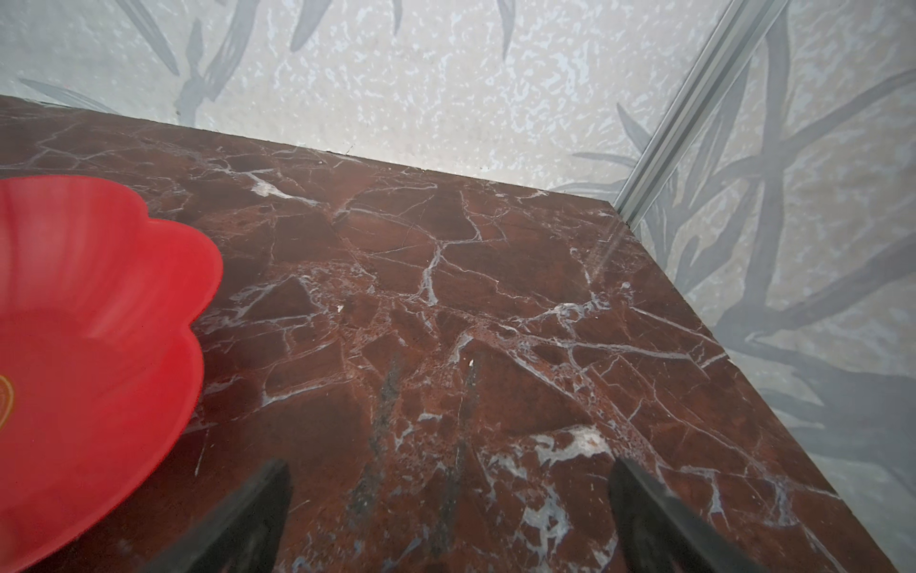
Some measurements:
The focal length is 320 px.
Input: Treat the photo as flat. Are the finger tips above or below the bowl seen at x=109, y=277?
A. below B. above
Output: A
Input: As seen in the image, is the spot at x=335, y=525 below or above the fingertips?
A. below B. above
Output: A
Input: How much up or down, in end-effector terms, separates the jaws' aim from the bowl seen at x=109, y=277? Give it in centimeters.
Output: 0.7 cm up
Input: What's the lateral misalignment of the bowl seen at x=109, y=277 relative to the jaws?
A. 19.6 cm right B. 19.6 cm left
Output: B
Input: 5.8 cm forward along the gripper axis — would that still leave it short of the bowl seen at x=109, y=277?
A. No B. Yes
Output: B
